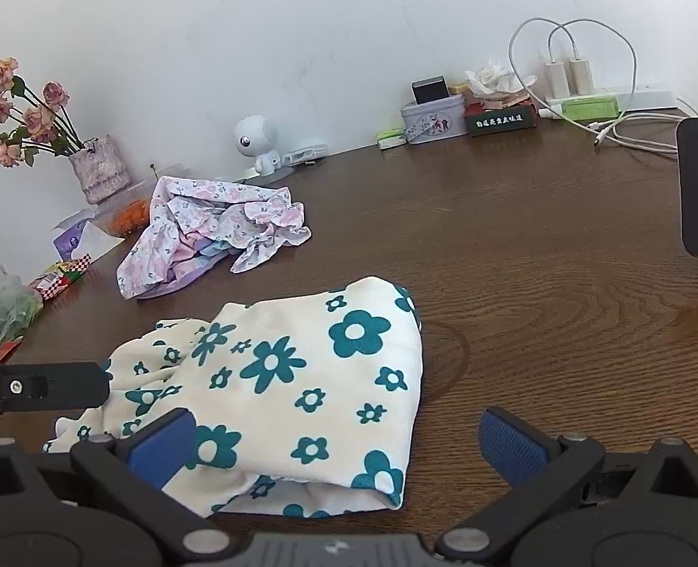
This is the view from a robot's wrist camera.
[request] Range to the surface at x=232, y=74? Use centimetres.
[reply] about 83 centimetres
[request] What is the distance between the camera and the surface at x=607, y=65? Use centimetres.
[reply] about 58 centimetres
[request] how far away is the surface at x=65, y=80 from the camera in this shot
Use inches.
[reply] about 38 inches
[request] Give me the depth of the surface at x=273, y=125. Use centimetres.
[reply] about 82 centimetres
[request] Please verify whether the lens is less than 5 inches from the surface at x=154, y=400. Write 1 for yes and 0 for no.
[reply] 0
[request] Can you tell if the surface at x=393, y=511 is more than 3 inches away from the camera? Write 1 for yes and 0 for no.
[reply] 1
